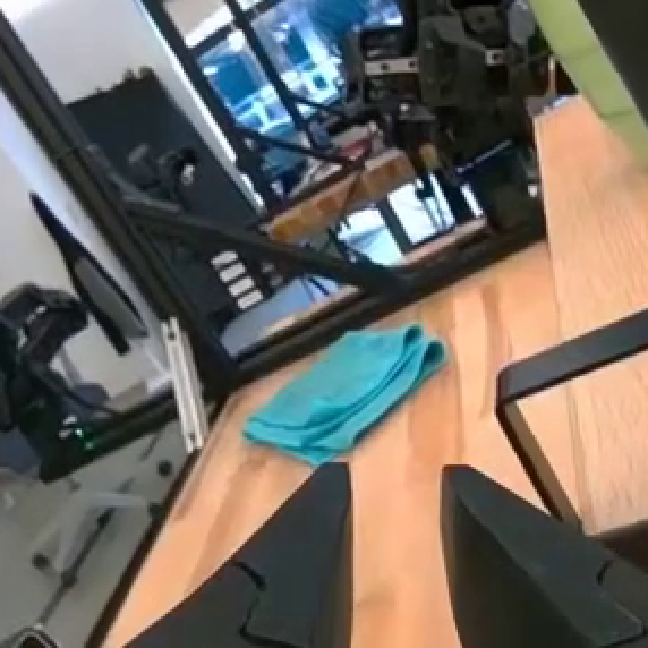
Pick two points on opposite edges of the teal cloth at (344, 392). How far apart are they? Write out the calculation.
Physical size ≈ 15.5 cm
Opposite edges: (282, 449), (416, 327)
Apparent size = √((416 - 282)² + (449 - 327)²) = 181 px
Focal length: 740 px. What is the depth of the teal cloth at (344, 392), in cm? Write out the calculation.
Distance from the camera = focal length × physical size / apparent size = 740 × 15.5 / 181 = 63.4 cm
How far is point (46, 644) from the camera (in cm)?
45.5
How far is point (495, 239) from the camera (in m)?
0.738
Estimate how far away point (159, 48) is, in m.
4.501
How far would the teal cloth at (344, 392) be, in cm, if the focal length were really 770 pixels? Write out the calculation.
Distance from the camera = focal length × physical size / apparent size = 770 × 15.5 / 181 = 65.9 cm
